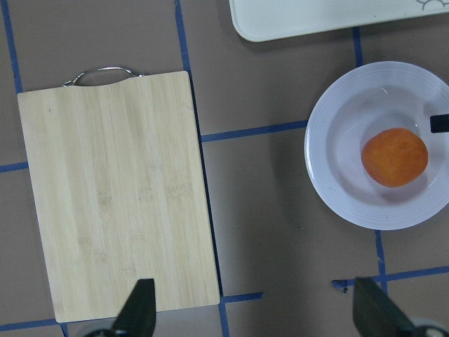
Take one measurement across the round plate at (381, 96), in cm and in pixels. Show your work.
Real size: about 22.3 cm
Edge pixels: (376, 62), (376, 229)
Apparent size = 229 - 62 = 167 px
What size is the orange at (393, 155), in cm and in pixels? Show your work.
Real size: about 7.0 cm
Edge pixels: (379, 133), (411, 180)
Apparent size = sqrt((411 - 379)^2 + (180 - 133)^2) = 57 px
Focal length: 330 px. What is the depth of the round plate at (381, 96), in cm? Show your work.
Depth = focal length * real size / apparent size = 330 * 22.3 / 167 = 44.1 cm
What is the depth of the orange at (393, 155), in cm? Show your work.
Depth = focal length * real size / apparent size = 330 * 7.0 / 57 = 40.5 cm
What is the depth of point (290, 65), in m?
0.460
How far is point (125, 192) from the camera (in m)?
0.462
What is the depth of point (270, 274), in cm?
48.0
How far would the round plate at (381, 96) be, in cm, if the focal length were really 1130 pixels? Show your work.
Depth = focal length * real size / apparent size = 1130 * 22.3 / 167 = 150.9 cm
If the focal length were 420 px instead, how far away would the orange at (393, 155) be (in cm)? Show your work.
Depth = focal length * real size / apparent size = 420 * 7.0 / 57 = 51.6 cm
